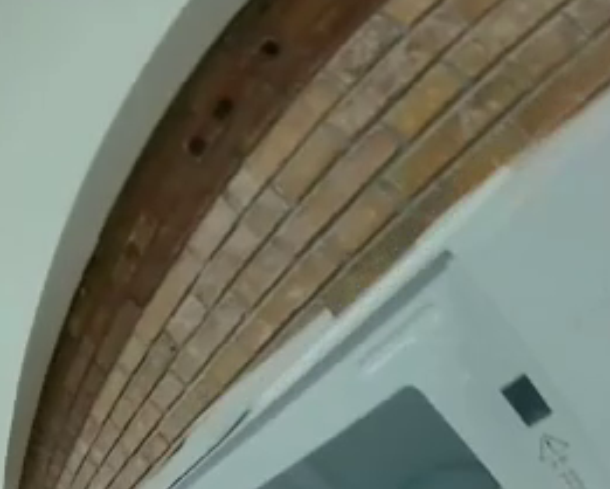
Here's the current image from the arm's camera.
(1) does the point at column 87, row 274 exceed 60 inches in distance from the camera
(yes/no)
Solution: no
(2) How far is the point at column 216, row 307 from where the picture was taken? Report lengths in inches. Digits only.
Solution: 25.0
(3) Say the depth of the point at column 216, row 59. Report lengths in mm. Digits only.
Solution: 598
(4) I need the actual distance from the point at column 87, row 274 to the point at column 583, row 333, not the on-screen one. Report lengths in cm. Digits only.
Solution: 86.9
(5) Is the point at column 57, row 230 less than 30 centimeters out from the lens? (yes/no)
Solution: no
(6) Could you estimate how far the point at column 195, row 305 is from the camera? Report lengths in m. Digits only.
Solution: 0.652
